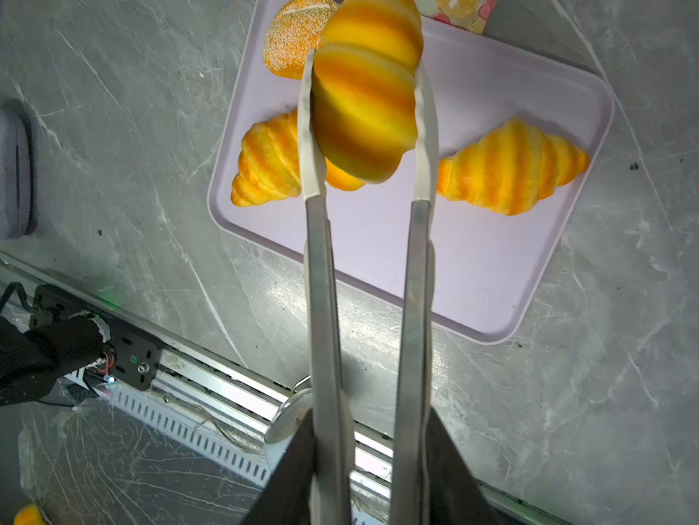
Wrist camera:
<question>Does the lilac tray seen at (496,272) lie farther from the camera than the ridged roll seen at (365,91)?</question>
<answer>yep</answer>
<question>Checking: how far is pixel (70,438) from my camera right now?</question>
<answer>47.0 cm</answer>
<question>Range to the seeded bun seen at (290,40)?</question>
<answer>27.5 cm</answer>
<question>Is pixel (215,466) less than 86 cm away from where the picture was taken?</question>
<answer>yep</answer>
<question>whats closer to the camera pixel (469,134) or pixel (224,305)</question>
<answer>pixel (469,134)</answer>
<question>what depth is pixel (31,43) at</question>
<answer>40.2 cm</answer>
<question>Could you tell me how far apart the lilac tray seen at (496,272) and the ridged roll seen at (365,91) really are?</question>
<answer>25.6 cm</answer>
